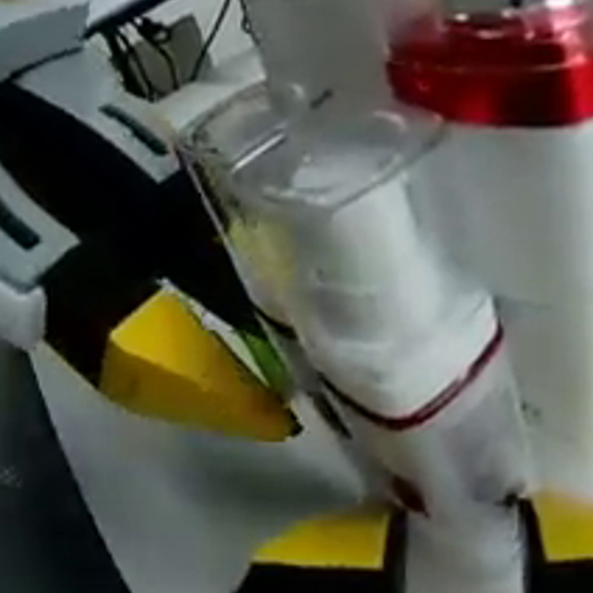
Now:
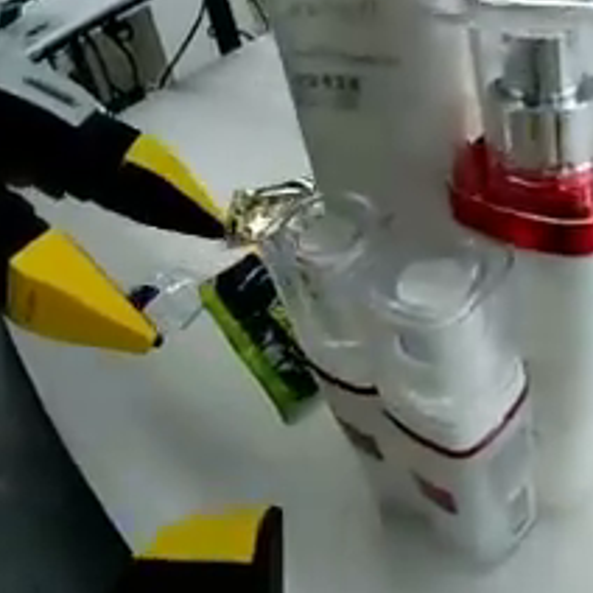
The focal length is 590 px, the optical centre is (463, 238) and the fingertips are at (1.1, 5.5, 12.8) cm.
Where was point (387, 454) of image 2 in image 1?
[351, 432]
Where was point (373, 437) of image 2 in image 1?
[334, 410]
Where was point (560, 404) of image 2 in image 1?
[567, 370]
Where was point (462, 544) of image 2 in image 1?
[445, 553]
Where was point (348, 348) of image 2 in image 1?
[268, 278]
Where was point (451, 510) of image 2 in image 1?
[418, 508]
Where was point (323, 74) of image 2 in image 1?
out of view
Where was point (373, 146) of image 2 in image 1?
[320, 34]
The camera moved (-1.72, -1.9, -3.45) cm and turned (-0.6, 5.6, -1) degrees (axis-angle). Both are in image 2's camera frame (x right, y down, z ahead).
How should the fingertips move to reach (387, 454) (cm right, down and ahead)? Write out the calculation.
Same point in image 1: (351, 432)
Lens distortion: large, but it has little effect on this depth
Without the rotation = (351, 432) rotated by (0.6, -5.6, 1) degrees = (287, 427)
Parallax in x = 287 − 387 = -100 px
Pixels from centre = 287 − 463 = -176 px
Depth = (focal length × move right − pixels from centre × move ahead) ÷ parallax = (590 × (-1.72) − (-176) × (-3.45)) ÷ (-100) = (-1014.8 − 607.2) ÷ (-100) = -1622 ÷ (-100) = 16.2 cm
Right of the camera ≈ -2.2 cm
Down from the camera ≈ 6.3 cm
Offset = (right, down, depth) − fingertips = (-2.2, 6.3, 16.2) − (1.1, 5.5, 12.8) = (-3.3, 0.8, 3.4) cm
Would the fingertips close on that exact spot? no
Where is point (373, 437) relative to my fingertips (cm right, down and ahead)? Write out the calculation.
Same point in image 1: (334, 410)
Lens distortion: small
Without the rotation = (334, 410) rotated by (0.6, -5.6, 1) degrees = (270, 405)
Parallax in x = 270 − 373 = -103 px
Pixels from centre = 270 − 463 = -193 px
Depth = (focal length × move right − pixels from centre × move ahead) ÷ parallax = (590 × (-1.72) − (-193) × (-3.45)) ÷ (-103) = (-1014.8 − 665.85) ÷ (-103) = -1680.65 ÷ (-103) = 16.3 cm
Right of the camera ≈ -2.6 cm
Down from the camera ≈ 5.8 cm
Offset = (right, down, depth) − fingertips = (-2.6, 5.8, 16.3) − (1.1, 5.5, 12.8) = (-3.7, 0.3, 3.5) cm
Would the fingertips close on that exact spot? no
